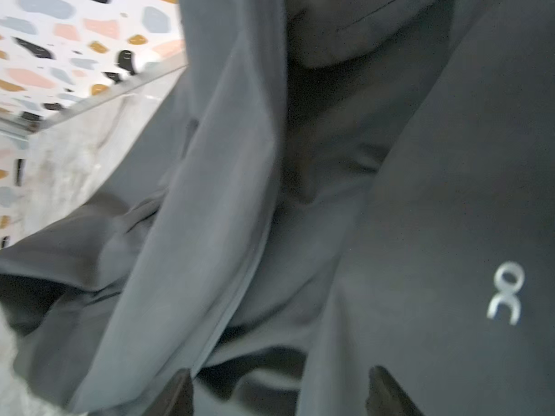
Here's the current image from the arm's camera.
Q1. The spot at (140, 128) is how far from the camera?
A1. ~371 mm

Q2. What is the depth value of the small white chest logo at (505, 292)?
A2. ~132 mm

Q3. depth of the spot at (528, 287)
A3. ~129 mm

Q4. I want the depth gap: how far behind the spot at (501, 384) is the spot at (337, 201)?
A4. ~66 mm

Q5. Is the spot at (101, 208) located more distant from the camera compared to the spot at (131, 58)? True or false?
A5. False

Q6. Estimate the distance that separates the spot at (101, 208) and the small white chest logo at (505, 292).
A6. ~368 mm

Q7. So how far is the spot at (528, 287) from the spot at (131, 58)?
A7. ~467 mm

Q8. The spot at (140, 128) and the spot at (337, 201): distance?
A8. ~283 mm

